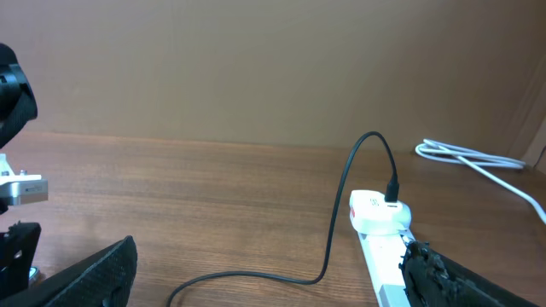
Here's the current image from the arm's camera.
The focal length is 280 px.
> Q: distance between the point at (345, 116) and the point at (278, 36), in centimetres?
22.4
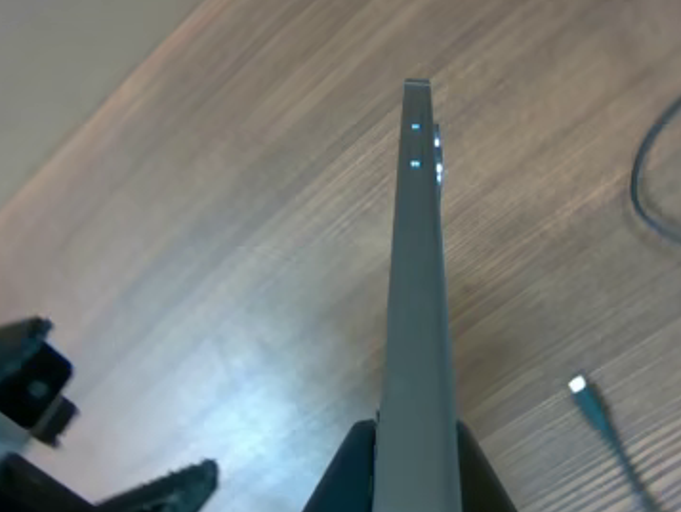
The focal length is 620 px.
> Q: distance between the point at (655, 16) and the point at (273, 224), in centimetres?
32.1
